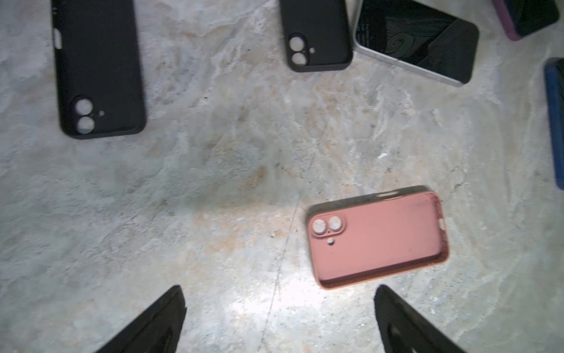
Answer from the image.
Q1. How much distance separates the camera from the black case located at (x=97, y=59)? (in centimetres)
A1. I'd say 20.2 centimetres.

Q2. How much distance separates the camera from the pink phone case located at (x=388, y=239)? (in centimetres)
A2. I'd say 21.7 centimetres.

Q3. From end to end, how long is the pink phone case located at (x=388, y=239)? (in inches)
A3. It's 6.0 inches long.

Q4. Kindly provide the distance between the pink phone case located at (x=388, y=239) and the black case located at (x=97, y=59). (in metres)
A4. It's about 0.354 metres.

